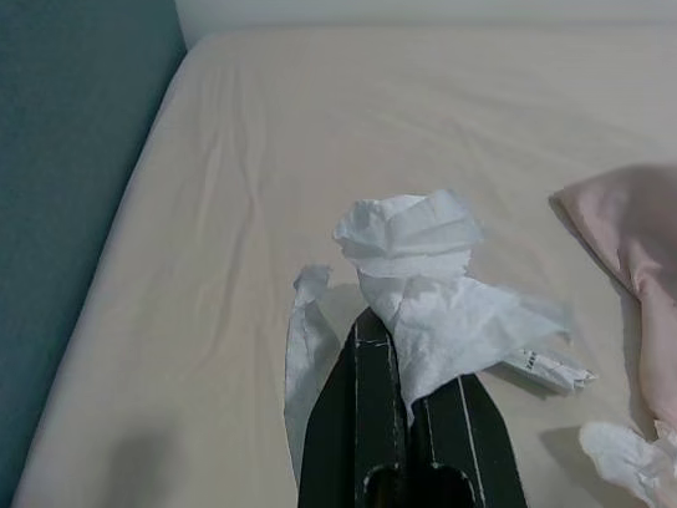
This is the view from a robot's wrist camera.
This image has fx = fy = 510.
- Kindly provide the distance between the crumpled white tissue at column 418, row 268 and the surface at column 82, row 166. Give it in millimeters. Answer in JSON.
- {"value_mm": 406}
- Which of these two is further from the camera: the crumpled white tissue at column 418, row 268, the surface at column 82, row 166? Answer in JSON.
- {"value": "surface at column 82, row 166"}
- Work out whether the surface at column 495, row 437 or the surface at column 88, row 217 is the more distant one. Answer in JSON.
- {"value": "surface at column 88, row 217"}
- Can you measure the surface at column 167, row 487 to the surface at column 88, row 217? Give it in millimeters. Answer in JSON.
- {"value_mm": 237}
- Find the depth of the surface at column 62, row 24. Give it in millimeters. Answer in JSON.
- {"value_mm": 398}
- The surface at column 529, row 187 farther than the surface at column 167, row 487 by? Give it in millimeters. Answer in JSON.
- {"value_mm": 233}
